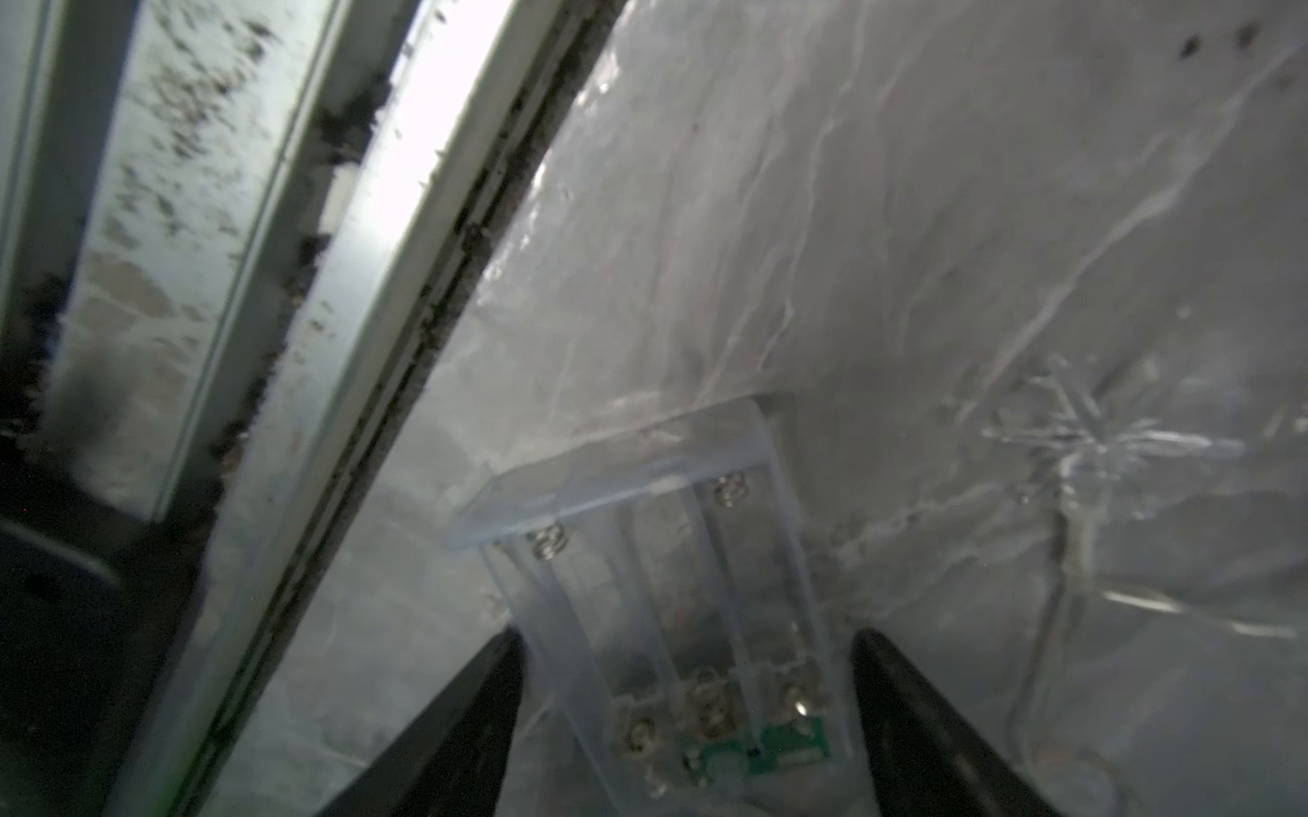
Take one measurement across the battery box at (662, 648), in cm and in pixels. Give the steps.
True size ≈ 6.2 cm
Endpoints: (539, 692), (815, 594)
Size in pixels = √((815 - 539)² + (692 - 594)²) = 293 px
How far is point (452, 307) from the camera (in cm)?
7.7
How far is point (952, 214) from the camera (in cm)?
7.2
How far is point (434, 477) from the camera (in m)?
0.084
